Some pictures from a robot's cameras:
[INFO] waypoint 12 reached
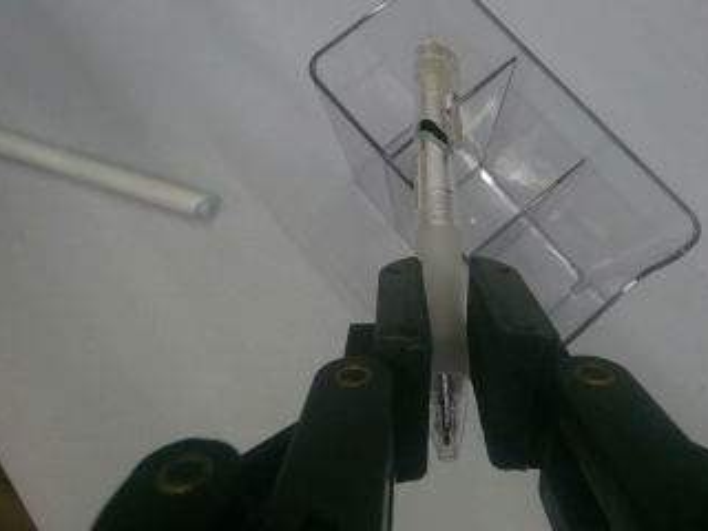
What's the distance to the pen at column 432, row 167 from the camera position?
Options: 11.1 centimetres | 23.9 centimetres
11.1 centimetres
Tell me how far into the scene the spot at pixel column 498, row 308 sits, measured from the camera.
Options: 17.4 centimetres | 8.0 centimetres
8.0 centimetres
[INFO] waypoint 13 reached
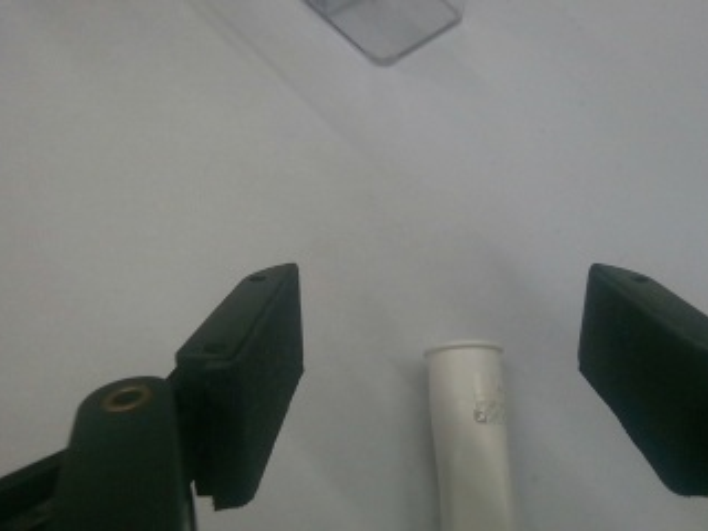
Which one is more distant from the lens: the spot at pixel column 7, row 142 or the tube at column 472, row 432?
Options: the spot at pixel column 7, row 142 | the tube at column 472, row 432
the spot at pixel column 7, row 142
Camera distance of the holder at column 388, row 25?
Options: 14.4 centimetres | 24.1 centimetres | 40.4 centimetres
24.1 centimetres
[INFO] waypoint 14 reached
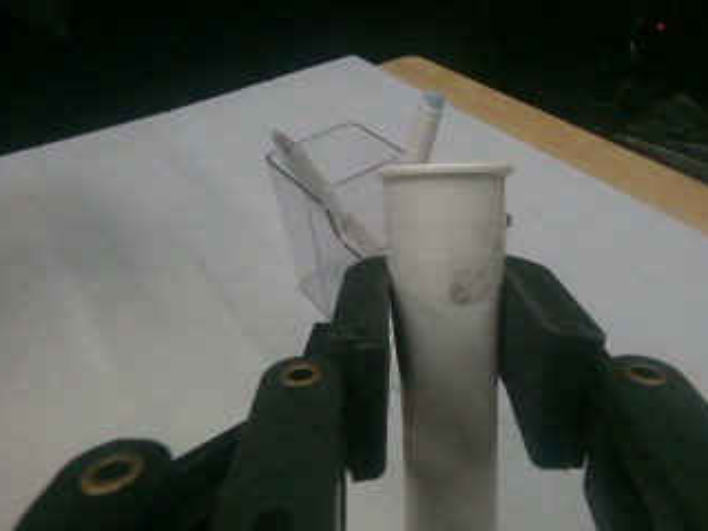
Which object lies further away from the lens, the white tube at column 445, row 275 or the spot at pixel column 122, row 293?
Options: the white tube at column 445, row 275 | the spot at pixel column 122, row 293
the spot at pixel column 122, row 293
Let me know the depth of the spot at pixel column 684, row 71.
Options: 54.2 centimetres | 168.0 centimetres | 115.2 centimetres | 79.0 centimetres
168.0 centimetres
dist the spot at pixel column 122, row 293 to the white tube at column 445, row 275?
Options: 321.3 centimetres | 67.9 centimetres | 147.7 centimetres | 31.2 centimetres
31.2 centimetres
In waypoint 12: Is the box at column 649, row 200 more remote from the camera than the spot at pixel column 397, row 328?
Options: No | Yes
Yes
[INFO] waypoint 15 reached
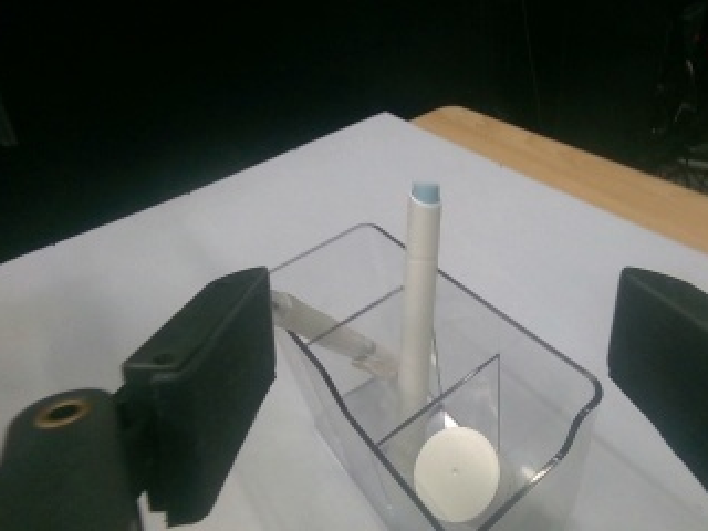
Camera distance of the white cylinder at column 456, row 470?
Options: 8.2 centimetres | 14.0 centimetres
14.0 centimetres
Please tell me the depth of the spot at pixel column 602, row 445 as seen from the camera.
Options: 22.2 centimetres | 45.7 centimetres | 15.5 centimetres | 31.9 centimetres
22.2 centimetres
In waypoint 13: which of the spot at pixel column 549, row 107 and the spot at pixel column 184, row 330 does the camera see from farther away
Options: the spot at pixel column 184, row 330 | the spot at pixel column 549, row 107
the spot at pixel column 549, row 107
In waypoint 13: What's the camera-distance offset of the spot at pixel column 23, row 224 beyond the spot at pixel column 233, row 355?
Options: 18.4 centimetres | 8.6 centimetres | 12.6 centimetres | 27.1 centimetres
12.6 centimetres
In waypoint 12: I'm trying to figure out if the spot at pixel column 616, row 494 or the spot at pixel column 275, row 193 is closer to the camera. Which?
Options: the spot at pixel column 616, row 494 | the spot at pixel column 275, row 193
the spot at pixel column 616, row 494
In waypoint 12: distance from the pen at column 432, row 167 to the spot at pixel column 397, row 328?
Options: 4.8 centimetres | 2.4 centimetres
4.8 centimetres
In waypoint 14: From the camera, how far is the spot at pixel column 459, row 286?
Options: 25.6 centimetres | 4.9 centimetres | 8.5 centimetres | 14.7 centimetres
8.5 centimetres
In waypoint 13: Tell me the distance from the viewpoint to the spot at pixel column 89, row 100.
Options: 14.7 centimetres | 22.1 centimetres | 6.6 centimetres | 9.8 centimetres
22.1 centimetres
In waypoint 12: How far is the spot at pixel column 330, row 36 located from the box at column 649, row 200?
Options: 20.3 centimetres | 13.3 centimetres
20.3 centimetres
